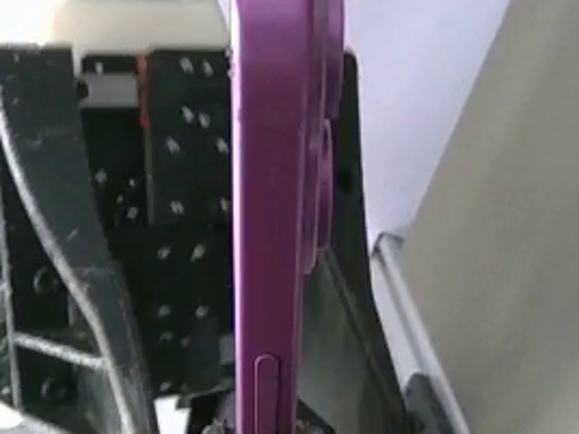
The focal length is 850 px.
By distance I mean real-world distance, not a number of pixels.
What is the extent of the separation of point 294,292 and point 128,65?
0.541 ft

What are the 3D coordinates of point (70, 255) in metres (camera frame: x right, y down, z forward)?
(-0.051, 0.009, 0.199)

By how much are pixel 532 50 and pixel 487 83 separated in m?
0.066

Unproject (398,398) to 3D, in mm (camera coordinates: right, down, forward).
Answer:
(25, 42, 193)

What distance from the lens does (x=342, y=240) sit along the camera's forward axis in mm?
224

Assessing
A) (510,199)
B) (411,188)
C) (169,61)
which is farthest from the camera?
(411,188)

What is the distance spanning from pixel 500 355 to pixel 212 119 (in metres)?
0.288

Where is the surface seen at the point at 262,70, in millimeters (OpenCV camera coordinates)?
(-2, -13, 81)

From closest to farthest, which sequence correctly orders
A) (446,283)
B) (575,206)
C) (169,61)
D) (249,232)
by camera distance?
(249,232), (169,61), (575,206), (446,283)

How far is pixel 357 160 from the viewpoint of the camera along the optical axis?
9.58 inches

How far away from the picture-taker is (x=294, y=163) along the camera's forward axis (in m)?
0.086

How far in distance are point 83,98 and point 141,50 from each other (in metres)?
0.023

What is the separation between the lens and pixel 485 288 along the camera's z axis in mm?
522

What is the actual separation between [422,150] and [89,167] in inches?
20.08

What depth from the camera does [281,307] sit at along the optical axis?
0.096 m

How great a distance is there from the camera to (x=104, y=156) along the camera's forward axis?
0.240 m

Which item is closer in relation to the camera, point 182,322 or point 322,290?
point 322,290

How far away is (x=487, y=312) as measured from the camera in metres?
0.508

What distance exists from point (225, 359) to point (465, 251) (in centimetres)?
34.5

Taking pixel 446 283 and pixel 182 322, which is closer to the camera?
pixel 182 322

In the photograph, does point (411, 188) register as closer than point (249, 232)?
No

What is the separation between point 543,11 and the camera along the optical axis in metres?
0.566

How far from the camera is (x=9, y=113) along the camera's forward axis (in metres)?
0.213
